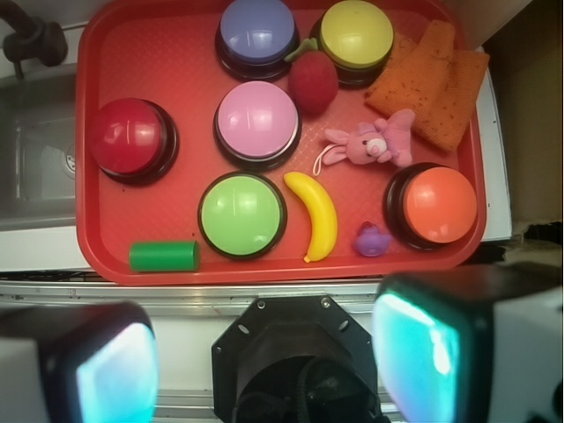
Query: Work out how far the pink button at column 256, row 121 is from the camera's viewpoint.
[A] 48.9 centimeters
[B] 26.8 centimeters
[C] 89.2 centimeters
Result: [B]
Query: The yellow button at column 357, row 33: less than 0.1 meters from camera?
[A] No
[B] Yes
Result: [A]
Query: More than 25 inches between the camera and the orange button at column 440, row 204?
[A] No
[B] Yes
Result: [A]
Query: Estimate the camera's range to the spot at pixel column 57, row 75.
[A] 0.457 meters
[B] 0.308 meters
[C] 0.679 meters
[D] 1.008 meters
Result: [B]
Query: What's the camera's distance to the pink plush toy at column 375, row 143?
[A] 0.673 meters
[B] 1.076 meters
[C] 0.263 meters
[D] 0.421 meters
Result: [C]
